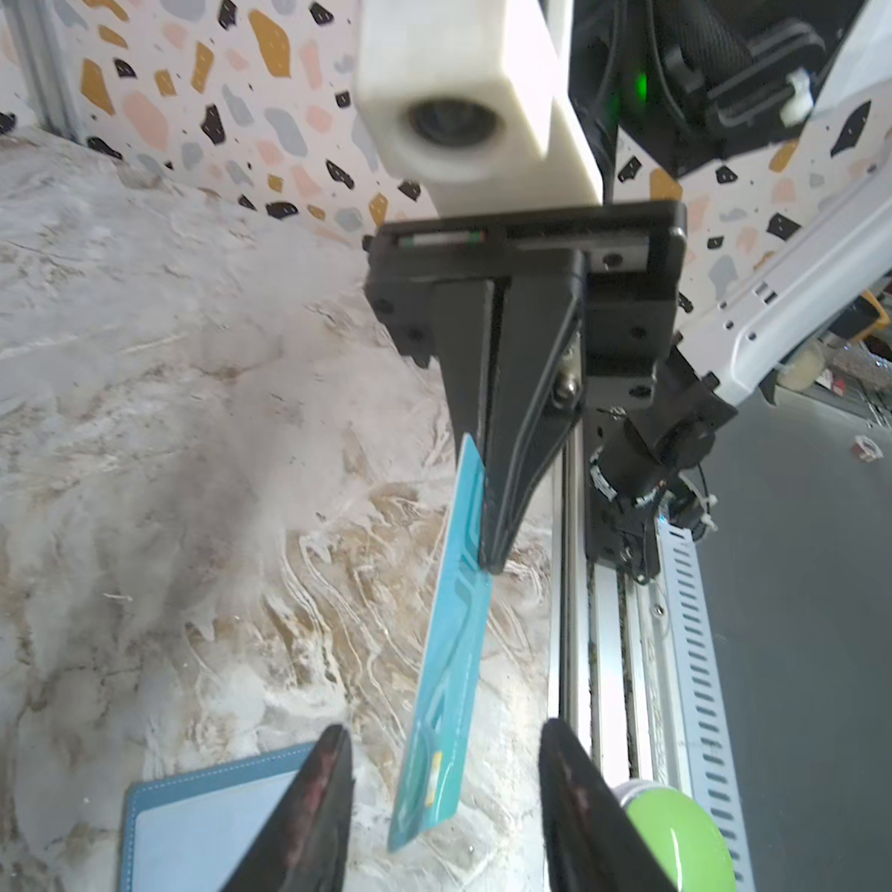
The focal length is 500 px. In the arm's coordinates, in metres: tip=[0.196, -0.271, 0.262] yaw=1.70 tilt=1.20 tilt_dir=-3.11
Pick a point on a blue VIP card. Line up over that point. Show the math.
Blue VIP card: pixel (431, 775)
Spot straight below the gripper: (407, 797)
Error right in the image ≈ 0.007 m
Error up in the image ≈ 0.005 m
Image right, in the arm's axes = (cos(yaw), sin(yaw)) = (cos(1.70), sin(1.70)) = (-0.129, 0.992)
Image up, in the arm's axes = (-sin(yaw), cos(yaw)) = (-0.992, -0.129)
Move = error right × image right + error up × image up = 0.007 × (-0.129, 0.992) + 0.005 × (-0.992, -0.129) = (-0.006, 0.006) m
Goal = tip + move = (0.196, -0.271) + (-0.006, 0.006) = (0.190, -0.265) m
Distance to move = √((-0.006)² + 0.006²) = 0.008 m
Lined up before the move (within 0.02 m)? 0.008 < 0.02, so yes
